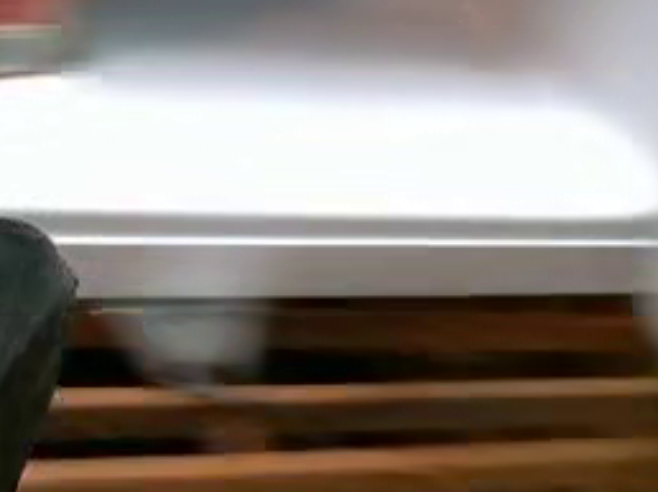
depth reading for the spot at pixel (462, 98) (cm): 43.3
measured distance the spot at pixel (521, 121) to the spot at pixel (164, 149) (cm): 15.6
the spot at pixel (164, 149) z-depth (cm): 35.2
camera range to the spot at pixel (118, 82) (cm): 38.4
